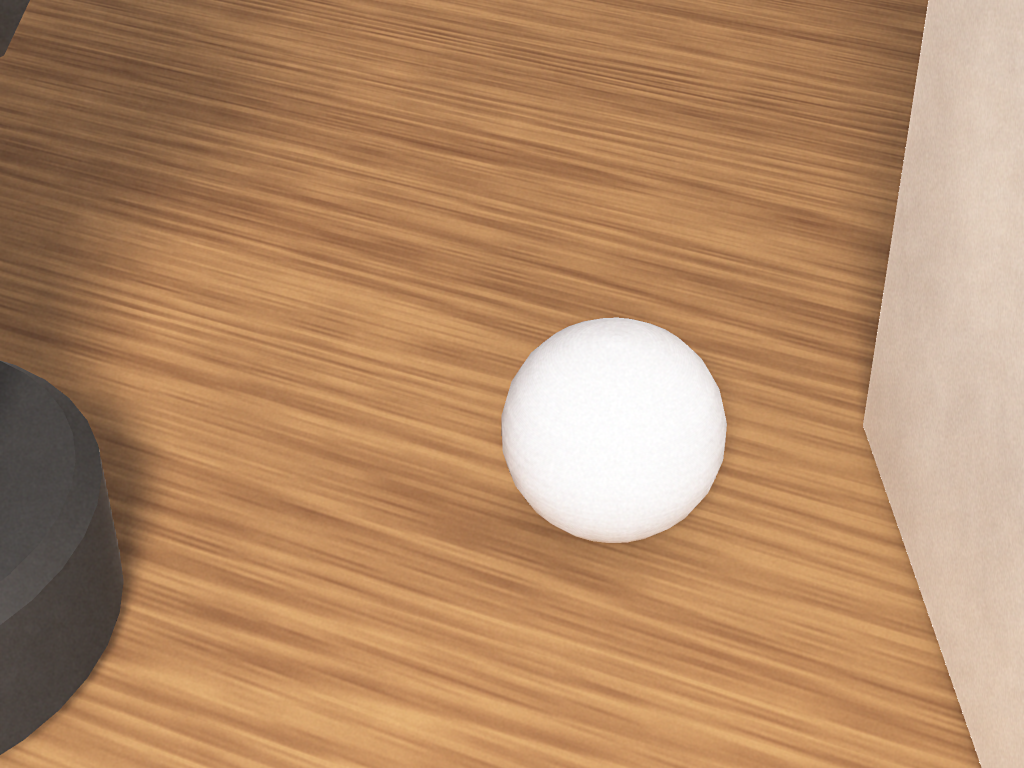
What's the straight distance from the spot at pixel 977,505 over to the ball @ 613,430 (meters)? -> 0.07 m
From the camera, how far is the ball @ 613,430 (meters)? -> 0.31 m
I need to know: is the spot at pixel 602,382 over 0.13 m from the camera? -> yes
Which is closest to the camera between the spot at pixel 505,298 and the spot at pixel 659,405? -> the spot at pixel 659,405
